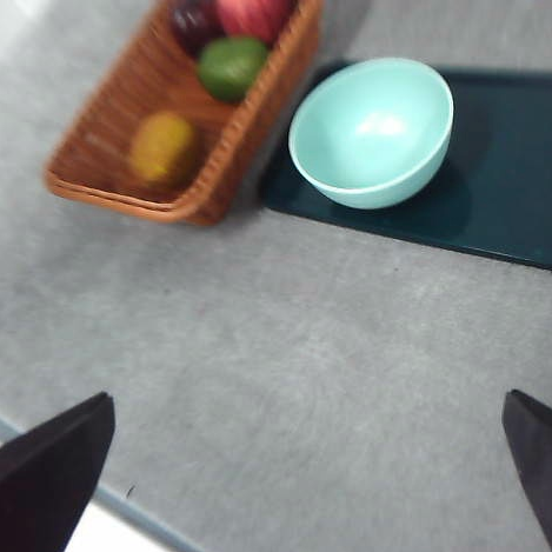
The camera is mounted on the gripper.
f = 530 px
width (the yellowish fruit)	2.2 inches
